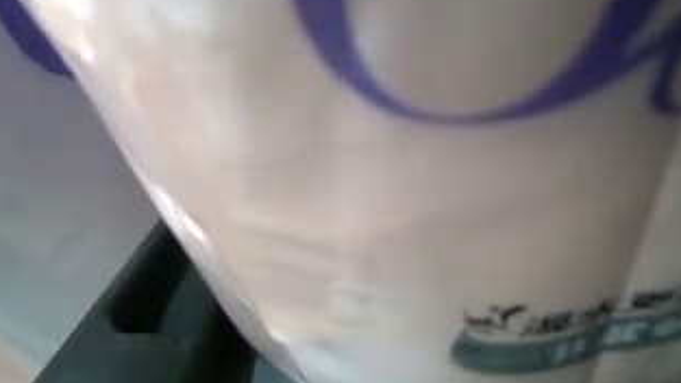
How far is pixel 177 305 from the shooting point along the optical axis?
0.296 feet

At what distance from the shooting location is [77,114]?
135 millimetres

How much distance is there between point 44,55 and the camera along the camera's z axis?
0.410 ft

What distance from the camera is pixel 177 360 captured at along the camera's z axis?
0.273ft

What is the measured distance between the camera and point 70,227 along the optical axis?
0.460ft

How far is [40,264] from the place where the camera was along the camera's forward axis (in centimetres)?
13.7

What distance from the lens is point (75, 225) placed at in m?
0.141

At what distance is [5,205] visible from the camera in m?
0.126
